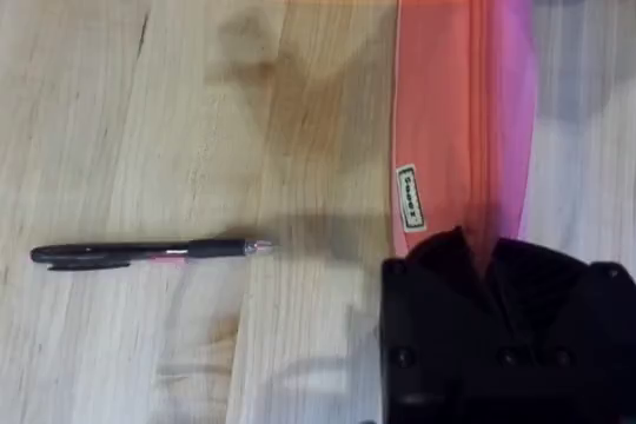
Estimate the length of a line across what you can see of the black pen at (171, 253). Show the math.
Physical size: about 14.2 cm
Opposite edges: (31, 259), (270, 250)
Size in pixels = sqrt((270 - 31)^2 + (259 - 250)^2) = 239 px
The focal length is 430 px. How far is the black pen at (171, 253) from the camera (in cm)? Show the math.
Depth = focal length * physical size / size in pixels = 430 * 14.2 / 239 = 25.5 cm
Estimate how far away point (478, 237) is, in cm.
18.2
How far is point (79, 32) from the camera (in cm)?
28.7
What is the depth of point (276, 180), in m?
0.279
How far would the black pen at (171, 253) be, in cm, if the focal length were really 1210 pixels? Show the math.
Depth = focal length * physical size / size in pixels = 1210 * 14.2 / 239 = 71.9 cm
